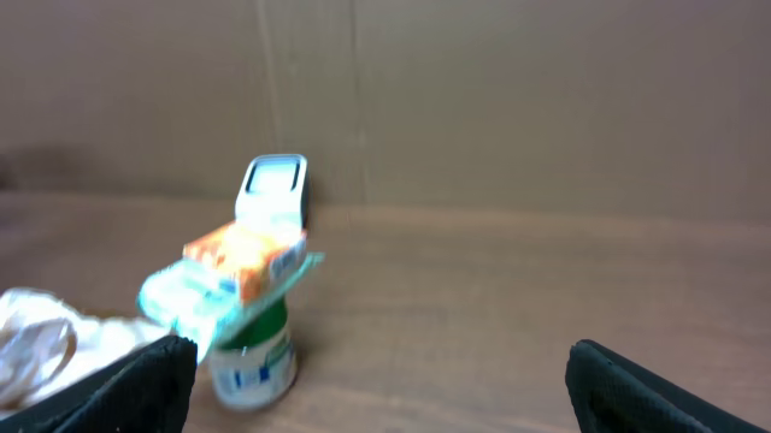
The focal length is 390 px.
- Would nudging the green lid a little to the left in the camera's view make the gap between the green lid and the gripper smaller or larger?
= larger
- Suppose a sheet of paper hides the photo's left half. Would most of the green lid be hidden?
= yes
